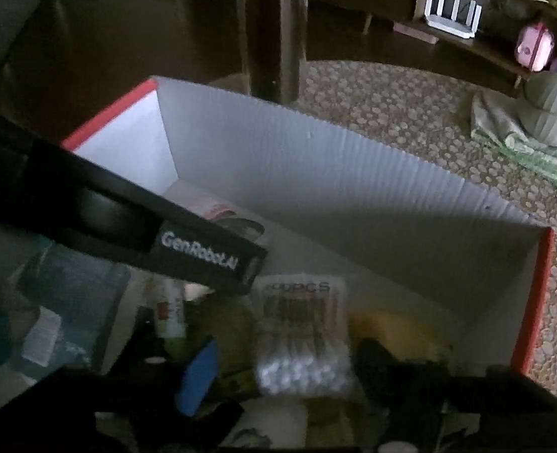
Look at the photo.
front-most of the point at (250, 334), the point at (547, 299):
The point at (250, 334)
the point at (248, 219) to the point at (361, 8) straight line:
1.779 meters
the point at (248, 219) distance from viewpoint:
0.297 meters
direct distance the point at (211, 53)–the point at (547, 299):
1.763 meters
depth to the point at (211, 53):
1.664 meters
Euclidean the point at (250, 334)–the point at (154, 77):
0.195 meters
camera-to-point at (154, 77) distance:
0.254 meters
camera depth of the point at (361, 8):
1.630 meters
